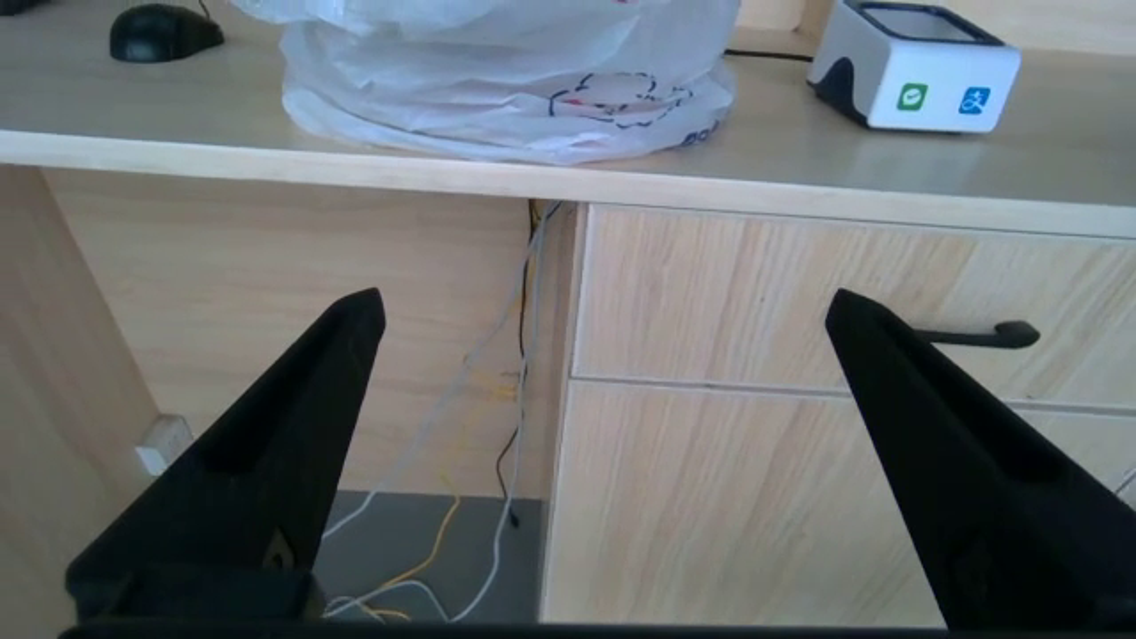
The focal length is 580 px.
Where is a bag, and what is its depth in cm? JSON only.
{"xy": [517, 71], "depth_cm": 28.1}
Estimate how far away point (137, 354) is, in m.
1.046
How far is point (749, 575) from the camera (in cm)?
56.5
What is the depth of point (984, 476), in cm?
8.3
